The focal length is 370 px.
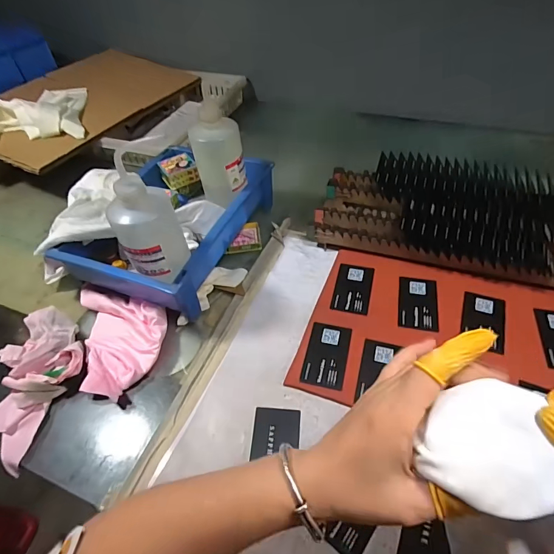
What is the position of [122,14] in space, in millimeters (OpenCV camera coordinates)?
(-426, -723, 1027)

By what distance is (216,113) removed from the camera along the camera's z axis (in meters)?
0.52

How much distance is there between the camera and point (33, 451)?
0.42 m

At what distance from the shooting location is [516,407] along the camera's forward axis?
191 millimetres

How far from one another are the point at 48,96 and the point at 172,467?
853 mm

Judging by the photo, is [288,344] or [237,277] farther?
[237,277]

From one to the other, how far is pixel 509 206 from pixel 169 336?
510 millimetres

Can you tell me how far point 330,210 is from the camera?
0.59 meters

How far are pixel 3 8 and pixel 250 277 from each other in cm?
92.2

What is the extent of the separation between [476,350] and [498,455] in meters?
0.05

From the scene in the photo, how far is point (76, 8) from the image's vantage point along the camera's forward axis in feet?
3.16

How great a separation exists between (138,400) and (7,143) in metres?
0.62

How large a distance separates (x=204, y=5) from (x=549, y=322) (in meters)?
1.24

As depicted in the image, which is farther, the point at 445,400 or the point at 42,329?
the point at 42,329

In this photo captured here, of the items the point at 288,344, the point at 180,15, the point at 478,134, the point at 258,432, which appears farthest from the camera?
the point at 180,15

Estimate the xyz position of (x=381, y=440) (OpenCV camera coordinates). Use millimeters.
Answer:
(56, 88, 201)

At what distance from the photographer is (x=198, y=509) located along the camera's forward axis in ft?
0.79

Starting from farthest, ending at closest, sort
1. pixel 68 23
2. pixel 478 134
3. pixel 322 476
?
pixel 68 23
pixel 478 134
pixel 322 476

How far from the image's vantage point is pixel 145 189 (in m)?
0.41

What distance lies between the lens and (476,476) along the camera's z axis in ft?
0.58

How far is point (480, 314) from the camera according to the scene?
482 millimetres

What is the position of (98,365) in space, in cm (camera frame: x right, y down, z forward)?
(-21.8, 10.9, 45.7)

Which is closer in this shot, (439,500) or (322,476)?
(439,500)
